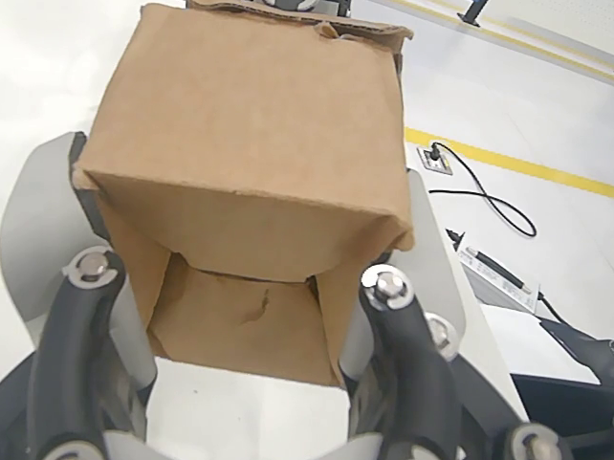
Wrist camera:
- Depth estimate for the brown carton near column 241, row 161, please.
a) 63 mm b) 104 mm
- b
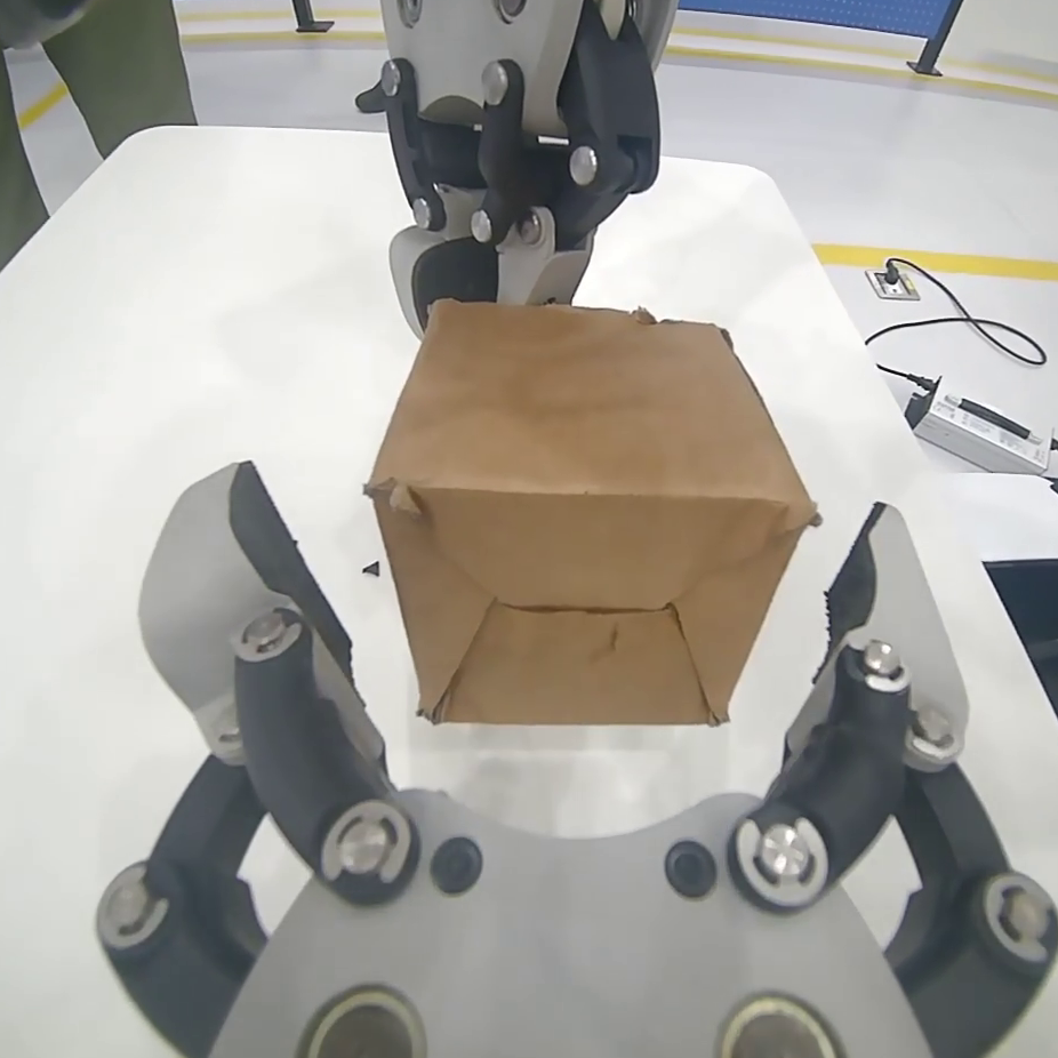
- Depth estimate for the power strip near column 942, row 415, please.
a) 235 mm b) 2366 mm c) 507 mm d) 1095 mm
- d
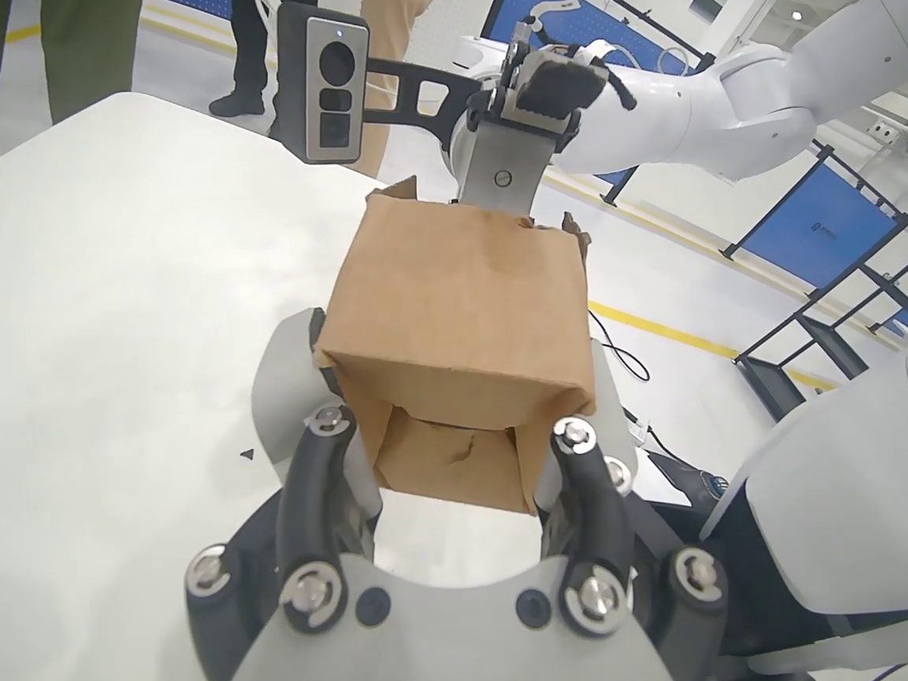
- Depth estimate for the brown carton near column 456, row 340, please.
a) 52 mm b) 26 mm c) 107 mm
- c
